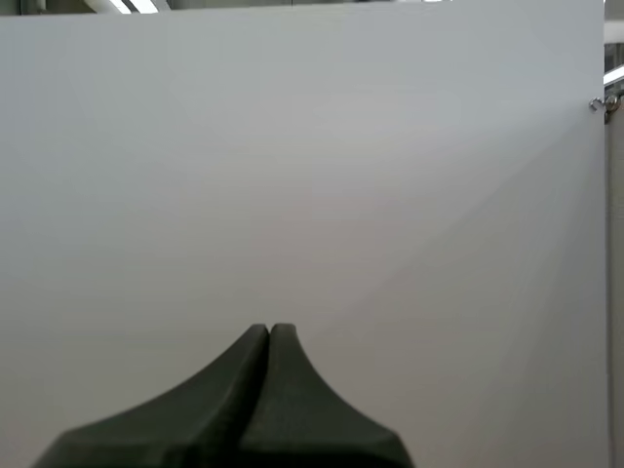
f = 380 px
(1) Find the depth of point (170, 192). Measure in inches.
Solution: 21.1
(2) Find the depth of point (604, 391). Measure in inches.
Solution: 21.3
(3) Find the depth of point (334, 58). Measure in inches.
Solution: 20.3
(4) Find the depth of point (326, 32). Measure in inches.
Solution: 20.3
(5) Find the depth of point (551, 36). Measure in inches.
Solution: 20.0
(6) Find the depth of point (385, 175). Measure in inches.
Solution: 20.7
